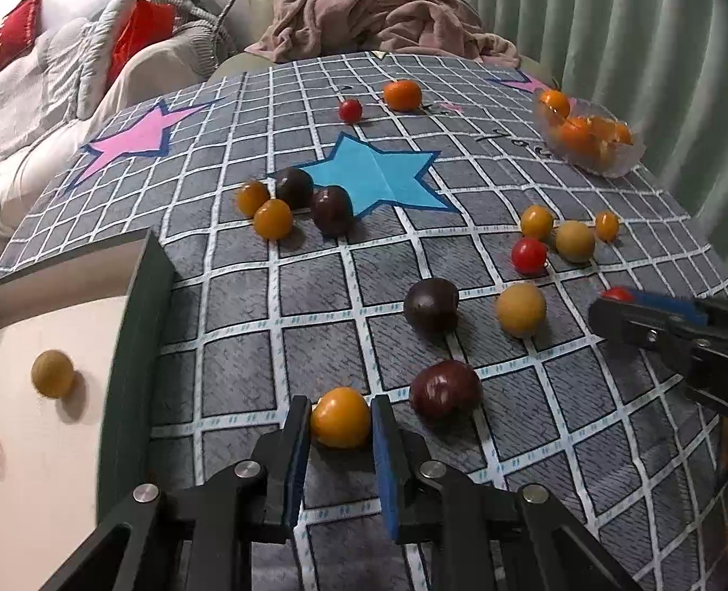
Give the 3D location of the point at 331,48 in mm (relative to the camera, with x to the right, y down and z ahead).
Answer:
(-73, -656, 711)

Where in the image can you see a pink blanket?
(381, 17)

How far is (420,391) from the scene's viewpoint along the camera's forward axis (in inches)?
4.74

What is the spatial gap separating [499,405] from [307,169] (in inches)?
7.96

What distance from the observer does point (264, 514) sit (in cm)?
6.3

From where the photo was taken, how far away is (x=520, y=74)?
1.483ft

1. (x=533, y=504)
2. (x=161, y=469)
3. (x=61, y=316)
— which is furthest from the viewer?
(x=61, y=316)

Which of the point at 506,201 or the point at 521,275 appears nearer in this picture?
the point at 521,275

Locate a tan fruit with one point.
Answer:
[52,373]

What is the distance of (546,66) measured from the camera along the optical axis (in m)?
0.759

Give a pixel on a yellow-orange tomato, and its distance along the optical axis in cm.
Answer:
(340, 423), 10.6 cm

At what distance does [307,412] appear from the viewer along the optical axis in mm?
107

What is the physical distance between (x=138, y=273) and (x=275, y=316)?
2.79 inches

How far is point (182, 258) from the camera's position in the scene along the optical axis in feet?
0.599

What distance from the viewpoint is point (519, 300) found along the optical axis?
13.9 centimetres

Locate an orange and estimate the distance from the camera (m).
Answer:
[402, 95], 0.289 m

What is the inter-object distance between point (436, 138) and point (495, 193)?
8.7cm

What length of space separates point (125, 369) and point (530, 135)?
1.263 ft

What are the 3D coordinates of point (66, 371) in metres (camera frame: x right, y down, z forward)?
(-0.151, 0.036, 0.117)

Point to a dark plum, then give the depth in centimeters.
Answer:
(444, 388), 11.6 centimeters

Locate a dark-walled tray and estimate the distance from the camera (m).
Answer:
(131, 339), 0.117 m

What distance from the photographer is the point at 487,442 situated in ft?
0.398

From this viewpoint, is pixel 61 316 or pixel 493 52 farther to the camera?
pixel 493 52
